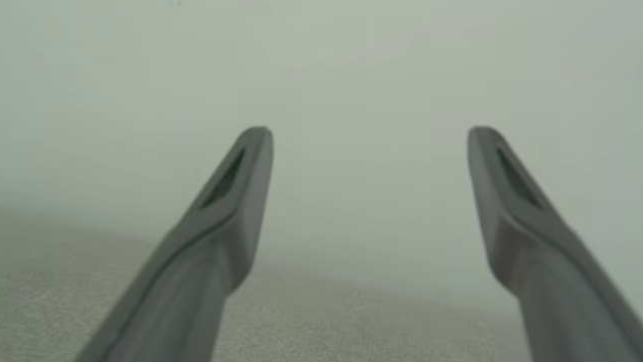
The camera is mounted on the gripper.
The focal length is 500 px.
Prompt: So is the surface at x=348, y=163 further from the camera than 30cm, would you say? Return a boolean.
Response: True

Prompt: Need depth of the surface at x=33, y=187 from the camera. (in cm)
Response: I'd say 81.5cm.

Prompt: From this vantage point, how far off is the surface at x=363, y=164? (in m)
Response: It's roughly 0.638m from the lens.

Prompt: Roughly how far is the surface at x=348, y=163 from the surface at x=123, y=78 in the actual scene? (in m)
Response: Close to 0.343m.

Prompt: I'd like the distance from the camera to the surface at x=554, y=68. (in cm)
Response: It's roughly 53.3cm from the lens.

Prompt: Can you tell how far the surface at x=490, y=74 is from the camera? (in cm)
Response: Close to 55.5cm.

